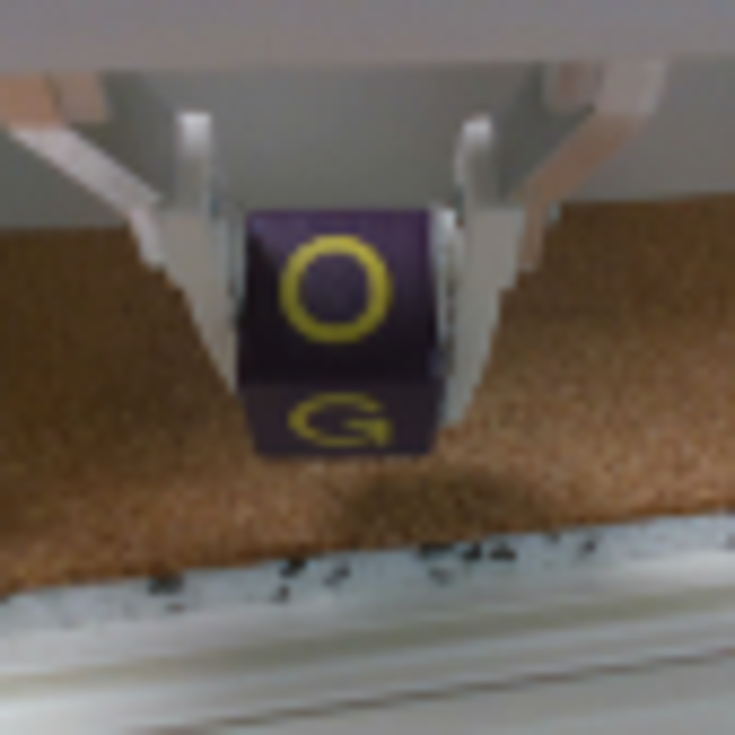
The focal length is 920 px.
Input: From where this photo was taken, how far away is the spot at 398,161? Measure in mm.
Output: 483
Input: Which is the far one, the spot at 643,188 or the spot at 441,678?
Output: spot at 643,188
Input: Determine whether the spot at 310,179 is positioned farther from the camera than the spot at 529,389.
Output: yes
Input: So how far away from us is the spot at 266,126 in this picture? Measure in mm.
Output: 458
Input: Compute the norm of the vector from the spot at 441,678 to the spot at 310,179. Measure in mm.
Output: 335
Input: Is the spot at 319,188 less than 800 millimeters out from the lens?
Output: yes
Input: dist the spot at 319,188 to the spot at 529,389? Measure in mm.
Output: 234
